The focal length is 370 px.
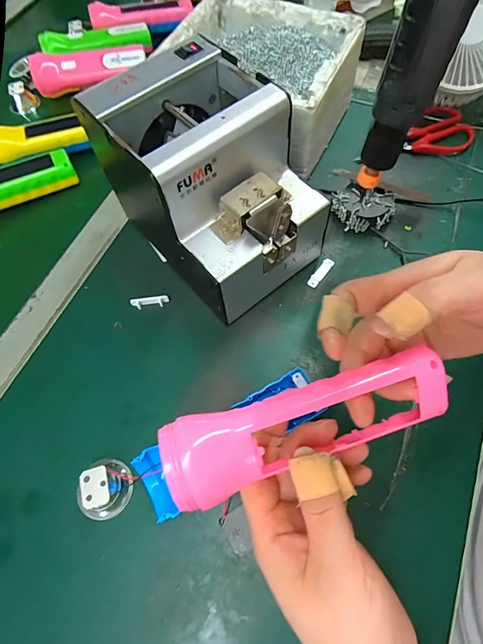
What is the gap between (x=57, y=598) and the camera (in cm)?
26.4

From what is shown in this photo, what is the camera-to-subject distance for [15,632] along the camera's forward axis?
0.255 m

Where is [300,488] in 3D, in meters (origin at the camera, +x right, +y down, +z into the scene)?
(0.030, 0.086, 0.191)

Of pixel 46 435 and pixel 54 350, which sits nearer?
pixel 46 435

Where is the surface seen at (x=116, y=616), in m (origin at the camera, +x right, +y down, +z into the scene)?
(-0.089, 0.208, 0.263)

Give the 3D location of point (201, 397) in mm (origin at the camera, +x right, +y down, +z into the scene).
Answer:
(-35, 67, 327)

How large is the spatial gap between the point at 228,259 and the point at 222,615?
25.7 cm

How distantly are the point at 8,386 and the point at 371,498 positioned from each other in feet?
1.098

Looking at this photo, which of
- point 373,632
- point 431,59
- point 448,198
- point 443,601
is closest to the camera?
point 373,632

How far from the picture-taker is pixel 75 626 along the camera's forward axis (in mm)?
258

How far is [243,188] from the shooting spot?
0.959 ft

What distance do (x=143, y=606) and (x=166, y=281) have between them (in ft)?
0.890

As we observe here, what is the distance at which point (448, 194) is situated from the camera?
16.19 inches

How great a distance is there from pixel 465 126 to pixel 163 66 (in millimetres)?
364

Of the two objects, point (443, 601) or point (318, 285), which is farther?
point (318, 285)

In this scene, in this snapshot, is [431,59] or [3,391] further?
[3,391]

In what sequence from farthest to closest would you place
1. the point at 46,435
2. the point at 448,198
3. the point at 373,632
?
the point at 448,198 > the point at 46,435 > the point at 373,632

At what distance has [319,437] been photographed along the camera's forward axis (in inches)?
8.47

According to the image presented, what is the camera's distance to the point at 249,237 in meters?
0.301

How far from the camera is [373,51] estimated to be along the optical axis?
0.500m

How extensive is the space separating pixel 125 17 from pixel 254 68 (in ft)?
0.963

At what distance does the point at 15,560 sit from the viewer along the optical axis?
276 mm

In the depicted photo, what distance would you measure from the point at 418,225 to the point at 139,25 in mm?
490
